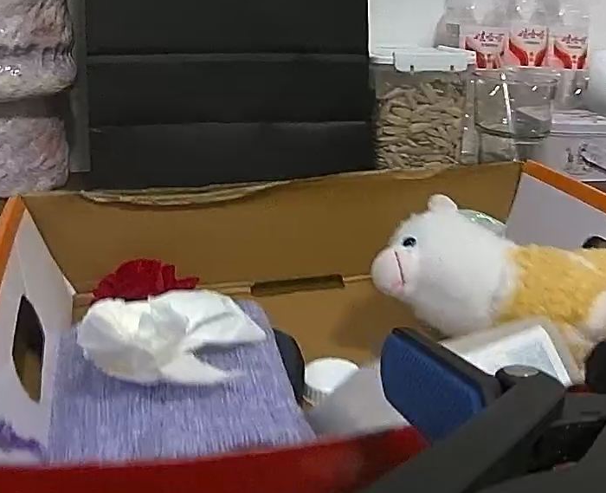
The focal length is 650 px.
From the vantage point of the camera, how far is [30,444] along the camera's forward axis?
19.9 cm

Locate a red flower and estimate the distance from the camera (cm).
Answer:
(144, 279), 33.0 cm

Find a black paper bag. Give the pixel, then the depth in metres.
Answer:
(226, 10), 0.539 metres

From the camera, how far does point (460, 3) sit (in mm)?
667

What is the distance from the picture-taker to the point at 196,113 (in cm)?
56.2

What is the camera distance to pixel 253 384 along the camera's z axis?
0.243 m

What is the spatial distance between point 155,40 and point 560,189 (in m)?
0.358

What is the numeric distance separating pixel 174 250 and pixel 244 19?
266 mm

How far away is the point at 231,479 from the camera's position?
0.155m

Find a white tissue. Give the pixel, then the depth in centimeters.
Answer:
[165,335], 23.1 centimeters

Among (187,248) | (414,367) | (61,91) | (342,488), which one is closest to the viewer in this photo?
(414,367)

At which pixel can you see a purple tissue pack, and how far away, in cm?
[174, 400], 23.1 cm

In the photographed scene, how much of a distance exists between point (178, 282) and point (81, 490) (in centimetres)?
20.5

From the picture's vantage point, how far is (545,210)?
404 mm

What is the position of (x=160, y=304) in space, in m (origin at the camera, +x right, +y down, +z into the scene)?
(-0.054, 0.023, 0.244)

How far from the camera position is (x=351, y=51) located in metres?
0.569

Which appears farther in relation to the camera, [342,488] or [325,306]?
[325,306]

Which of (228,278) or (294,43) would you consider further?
(294,43)

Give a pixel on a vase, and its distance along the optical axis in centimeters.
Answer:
(3, 62), 49.7 centimeters

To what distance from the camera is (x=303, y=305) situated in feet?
1.250

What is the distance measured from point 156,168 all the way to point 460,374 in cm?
48.9

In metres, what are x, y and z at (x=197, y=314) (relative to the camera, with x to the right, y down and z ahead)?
(-0.041, 0.027, 0.253)
